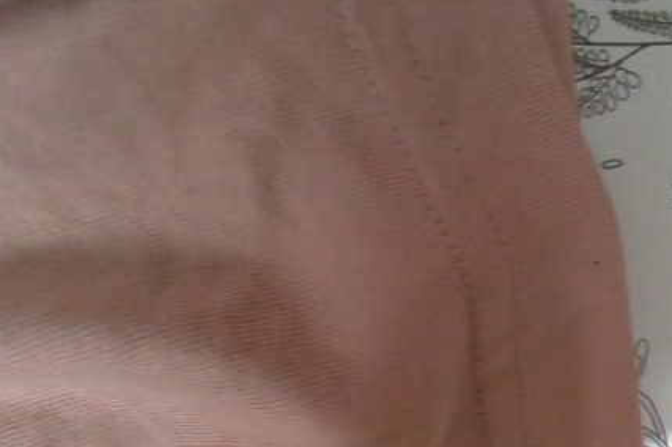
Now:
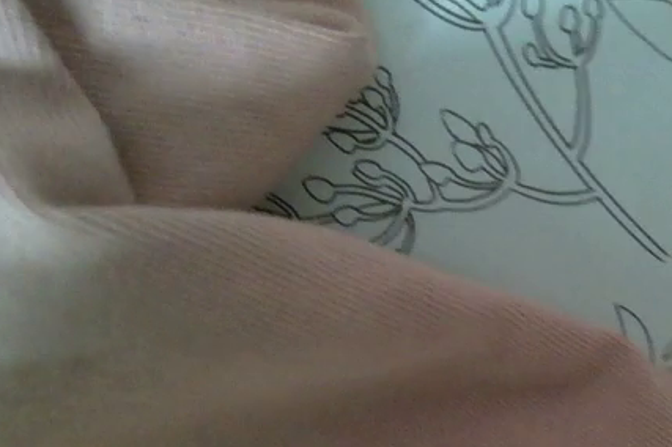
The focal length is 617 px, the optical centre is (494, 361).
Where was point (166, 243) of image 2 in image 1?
out of view
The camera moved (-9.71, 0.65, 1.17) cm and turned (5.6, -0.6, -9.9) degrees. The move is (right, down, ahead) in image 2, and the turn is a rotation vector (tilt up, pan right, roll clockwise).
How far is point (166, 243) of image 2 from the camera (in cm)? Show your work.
In image 1: out of view, so can't triangulate
Estimated depth ≈ 6.6 cm
